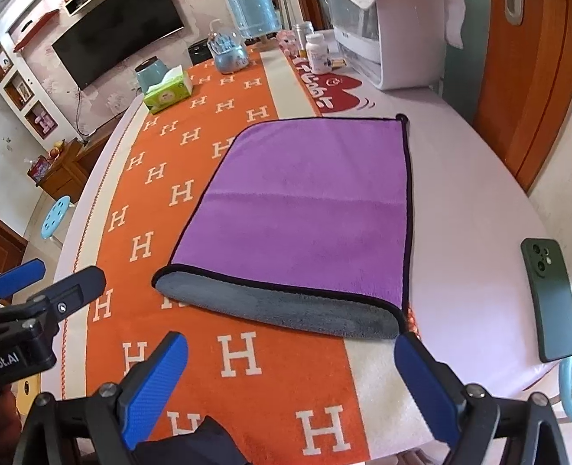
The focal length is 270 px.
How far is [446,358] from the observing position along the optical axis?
7.89 inches

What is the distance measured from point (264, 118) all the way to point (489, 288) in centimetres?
46.2

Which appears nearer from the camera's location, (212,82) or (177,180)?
(177,180)

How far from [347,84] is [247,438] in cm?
62.7

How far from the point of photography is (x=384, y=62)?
1.276 ft

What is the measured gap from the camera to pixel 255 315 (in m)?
0.26

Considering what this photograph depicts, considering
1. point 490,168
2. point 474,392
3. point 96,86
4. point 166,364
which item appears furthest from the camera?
point 96,86

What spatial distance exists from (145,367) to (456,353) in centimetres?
25.9

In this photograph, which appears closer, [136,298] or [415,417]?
[415,417]

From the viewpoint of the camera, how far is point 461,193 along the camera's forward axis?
0.970 ft

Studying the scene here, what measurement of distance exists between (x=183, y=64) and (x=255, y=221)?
2254 mm

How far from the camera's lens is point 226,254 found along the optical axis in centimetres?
31.9

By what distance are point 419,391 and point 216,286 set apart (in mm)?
247

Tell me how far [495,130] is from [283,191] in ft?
1.25

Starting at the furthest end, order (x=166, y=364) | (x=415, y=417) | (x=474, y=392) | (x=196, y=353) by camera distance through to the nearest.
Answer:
(x=196, y=353), (x=415, y=417), (x=166, y=364), (x=474, y=392)

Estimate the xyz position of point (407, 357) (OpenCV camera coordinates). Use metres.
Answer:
(0.052, 0.052, 0.095)

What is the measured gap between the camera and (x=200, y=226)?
1.163ft

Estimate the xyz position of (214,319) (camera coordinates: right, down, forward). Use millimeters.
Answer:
(-81, 96, 280)

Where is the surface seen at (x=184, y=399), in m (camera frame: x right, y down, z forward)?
(-0.114, 0.180, 0.233)

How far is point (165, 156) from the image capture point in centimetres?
50.0

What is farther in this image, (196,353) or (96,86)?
(96,86)

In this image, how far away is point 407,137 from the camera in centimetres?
37.1

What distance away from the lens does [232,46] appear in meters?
0.63
